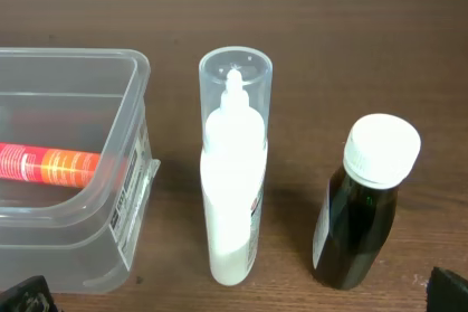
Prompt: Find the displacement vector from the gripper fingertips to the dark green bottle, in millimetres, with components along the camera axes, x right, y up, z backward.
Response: 68, 42, -60

